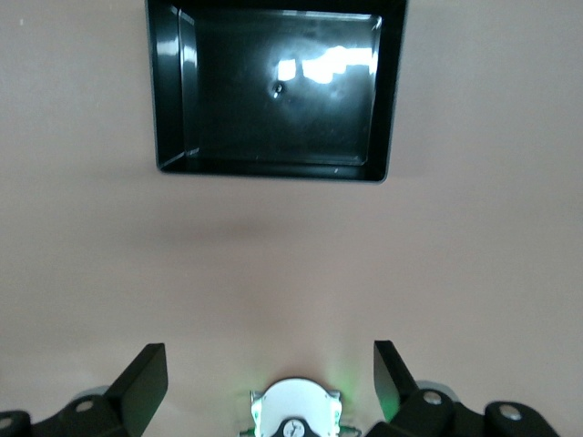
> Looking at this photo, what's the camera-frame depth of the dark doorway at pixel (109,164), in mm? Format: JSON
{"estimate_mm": null}
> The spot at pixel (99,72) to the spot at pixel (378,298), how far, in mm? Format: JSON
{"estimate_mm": 609}
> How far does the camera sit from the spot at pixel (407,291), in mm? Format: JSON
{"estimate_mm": 654}
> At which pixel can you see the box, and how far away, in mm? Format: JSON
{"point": [272, 167], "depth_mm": 569}
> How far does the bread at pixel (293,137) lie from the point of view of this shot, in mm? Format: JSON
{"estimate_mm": null}
